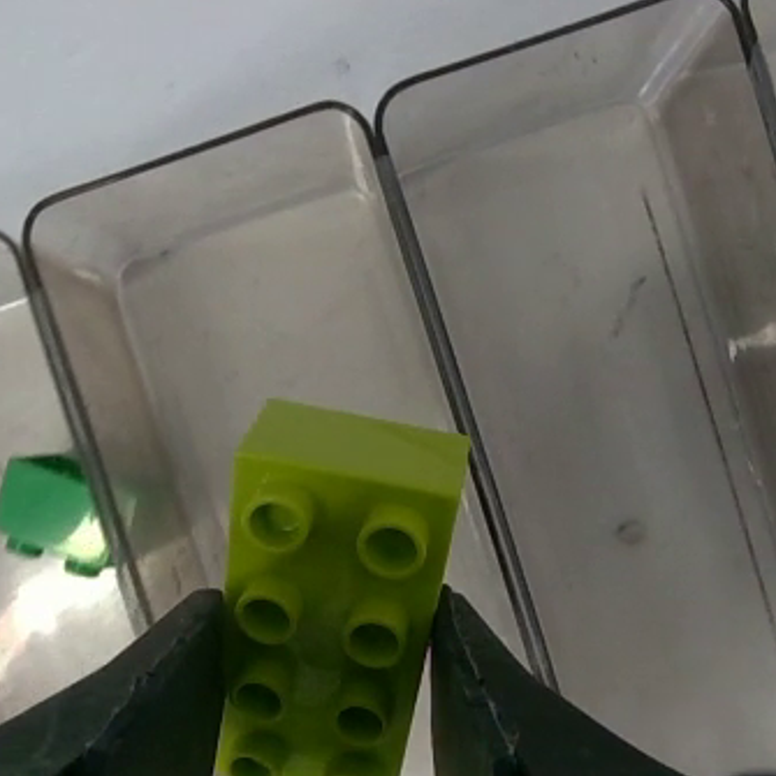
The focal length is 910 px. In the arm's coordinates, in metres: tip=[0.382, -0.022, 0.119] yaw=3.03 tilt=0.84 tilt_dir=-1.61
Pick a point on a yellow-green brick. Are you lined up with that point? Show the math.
Yellow-green brick: pixel (337, 608)
Spot straight below the gripper: (326, 615)
Error right in the image ≈ 0.004 m
Error up in the image ≈ 0.003 m
Image right, in the arm's axes = (cos(yaw), sin(yaw)) = (cos(3.03), sin(3.03)) = (-0.994, 0.111)
Image up, in the arm's axes = (-sin(yaw), cos(yaw)) = (-0.111, -0.994)
Move = error right × image right + error up × image up = 0.004 × (-0.994, 0.111) + 0.003 × (-0.111, -0.994) = (-0.004, -0.003) m
Target = tip + move = (0.382, -0.022) + (-0.004, -0.003) = (0.378, -0.025) m
Length of the move = √((-0.004)² + (-0.003)²) = 0.005 m
Lined up (within 0.02 m)? 0.005 < 0.02, so yes
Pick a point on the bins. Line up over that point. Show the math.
Bins: pixel (642, 369)
Spot straight below the gripper: (326, 615)
Error right in the image ≈ 0.073 m
Error up in the image ≈ 0.050 m
Image right, in the arm's axes = (cos(yaw), sin(yaw)) = (cos(3.03), sin(3.03)) = (-0.994, 0.111)
Image up, in the arm's axes = (-sin(yaw), cos(yaw)) = (-0.111, -0.994)
Move = error right × image right + error up × image up = 0.073 × (-0.994, 0.111) + 0.050 × (-0.111, -0.994) = (-0.078, -0.042) m
Target = tip + move = (0.382, -0.022) + (-0.078, -0.042) = (0.304, -0.064) m
Length of the move = √((-0.078)² + (-0.042)²) = 0.089 m
Lined up before moving (within 0.02 m)? 0.089 ≥ 0.02, so no
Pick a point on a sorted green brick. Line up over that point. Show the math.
Sorted green brick: pixel (52, 513)
Spot straight below the gripper: (326, 615)
Error right in the image ≈ -0.076 m
Error up in the image ≈ 0.013 m
Image right, in the arm's axes = (cos(yaw), sin(yaw)) = (cos(3.03), sin(3.03)) = (-0.994, 0.111)
Image up, in the arm's axes = (-sin(yaw), cos(yaw)) = (-0.111, -0.994)
Move = error right × image right + error up × image up = -0.076 × (-0.994, 0.111) + 0.013 × (-0.111, -0.994) = (0.074, -0.021) m
Target = tip + move = (0.382, -0.022) + (0.074, -0.021) = (0.456, -0.043) m
Length of the move = √(0.074² + (-0.021)²) = 0.077 m
Lined up before moving (within 0.02 m)? 0.077 ≥ 0.02, so no
